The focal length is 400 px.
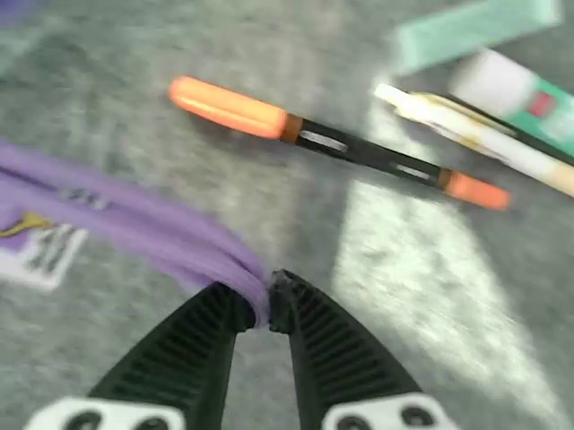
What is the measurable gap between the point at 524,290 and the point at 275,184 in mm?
123

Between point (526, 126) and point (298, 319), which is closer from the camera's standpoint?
point (298, 319)

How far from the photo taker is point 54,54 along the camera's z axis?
0.147 m

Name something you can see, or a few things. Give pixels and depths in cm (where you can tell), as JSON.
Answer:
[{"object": "orange pen", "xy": [332, 144], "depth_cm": 15.5}, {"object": "purple strap", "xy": [135, 228]}, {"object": "white label", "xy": [40, 255], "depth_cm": 15.6}]

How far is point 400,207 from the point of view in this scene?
17.2 cm

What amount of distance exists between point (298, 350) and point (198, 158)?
3.59 inches

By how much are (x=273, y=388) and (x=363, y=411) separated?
0.115 metres

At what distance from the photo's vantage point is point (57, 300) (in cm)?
16.3

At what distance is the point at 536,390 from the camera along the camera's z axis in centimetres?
19.5

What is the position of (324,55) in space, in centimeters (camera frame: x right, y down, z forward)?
(1.1, -6.2, 15.8)

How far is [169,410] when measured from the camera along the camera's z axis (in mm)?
74

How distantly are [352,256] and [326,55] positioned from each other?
0.270 feet

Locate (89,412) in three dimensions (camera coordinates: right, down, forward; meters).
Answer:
(-0.036, 0.034, 0.070)

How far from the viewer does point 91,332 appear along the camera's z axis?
167 mm

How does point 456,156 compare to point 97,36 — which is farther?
point 456,156

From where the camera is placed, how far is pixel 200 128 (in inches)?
6.20

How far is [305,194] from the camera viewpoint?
0.167 metres

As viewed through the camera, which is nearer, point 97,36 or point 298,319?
point 298,319
